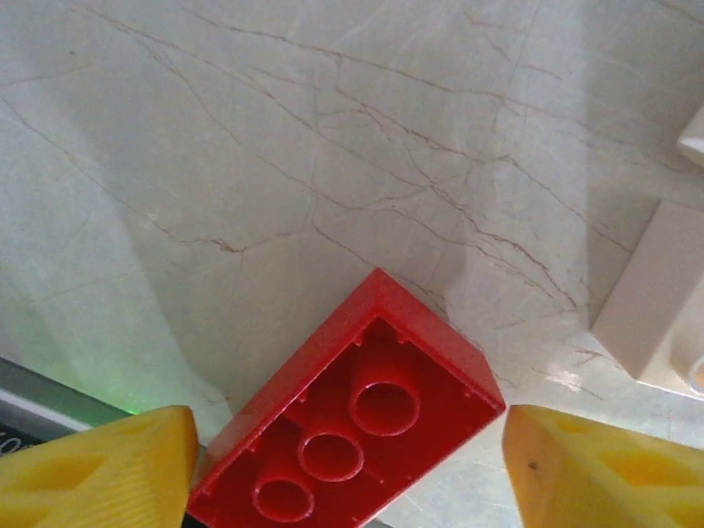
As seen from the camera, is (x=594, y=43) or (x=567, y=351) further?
(x=567, y=351)

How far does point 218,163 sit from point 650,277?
0.287 feet

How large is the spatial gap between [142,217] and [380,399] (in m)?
0.063

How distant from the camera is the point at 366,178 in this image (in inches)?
3.42

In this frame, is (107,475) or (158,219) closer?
(107,475)

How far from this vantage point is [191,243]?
0.094m

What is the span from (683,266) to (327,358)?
0.065m

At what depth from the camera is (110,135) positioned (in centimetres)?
8.7

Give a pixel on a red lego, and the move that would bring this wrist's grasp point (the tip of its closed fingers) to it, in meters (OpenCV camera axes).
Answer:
[352, 429], offset (0.001, -0.004, -0.011)

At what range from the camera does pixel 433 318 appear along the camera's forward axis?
0.092 m

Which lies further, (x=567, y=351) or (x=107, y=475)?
(x=567, y=351)

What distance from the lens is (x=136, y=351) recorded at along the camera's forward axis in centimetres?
10.5

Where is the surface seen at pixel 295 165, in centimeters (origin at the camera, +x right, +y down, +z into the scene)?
(-1.0, -2.0, 8.7)

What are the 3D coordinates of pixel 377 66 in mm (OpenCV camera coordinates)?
(6, -37, 80)

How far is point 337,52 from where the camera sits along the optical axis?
0.260 feet

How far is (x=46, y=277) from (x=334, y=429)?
75 millimetres

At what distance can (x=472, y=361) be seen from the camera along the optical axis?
0.087m

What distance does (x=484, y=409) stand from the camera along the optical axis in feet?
0.266
